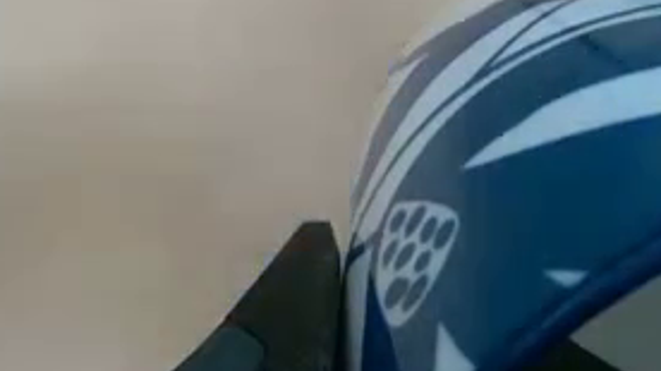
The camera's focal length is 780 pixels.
Depth to the spot at pixel [142, 1], please. Measure in cm. Just the number. 31.8
The spot at pixel [578, 51] and the spot at pixel [25, 209]: which is further from the camera? spot at pixel [25, 209]
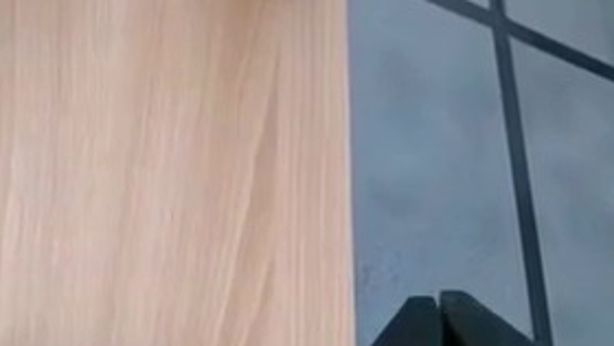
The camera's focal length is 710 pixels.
Depth to the spot at pixel [597, 329], please. Measure in cm. Just the number. 196.6
The spot at pixel [205, 125] and the spot at pixel [365, 283]: which is further from the camera? spot at pixel [365, 283]
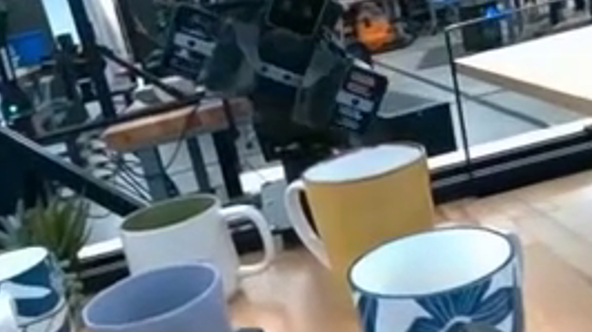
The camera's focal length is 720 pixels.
Depth to the spot at pixel [359, 116], please. Measure in cm. Just the number. 61.7
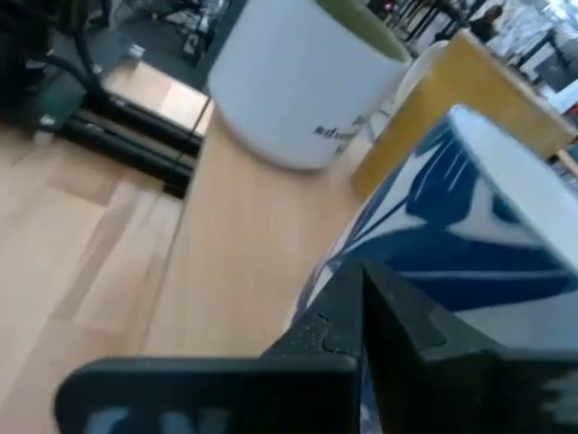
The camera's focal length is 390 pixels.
Depth to the spot at pixel [411, 183], please. Measure in cm. Just the number. 11.0
